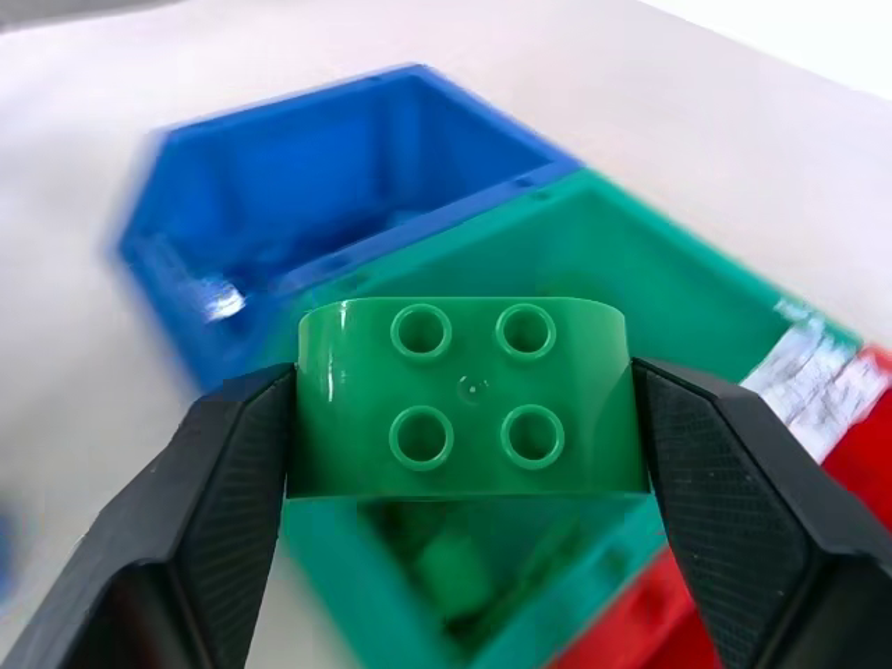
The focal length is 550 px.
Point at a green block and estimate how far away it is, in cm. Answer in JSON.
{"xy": [443, 396], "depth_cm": 8.6}
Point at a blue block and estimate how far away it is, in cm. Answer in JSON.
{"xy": [268, 201], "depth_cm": 28.0}
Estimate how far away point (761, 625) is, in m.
0.06
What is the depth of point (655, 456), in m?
0.09
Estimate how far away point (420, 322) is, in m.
0.09
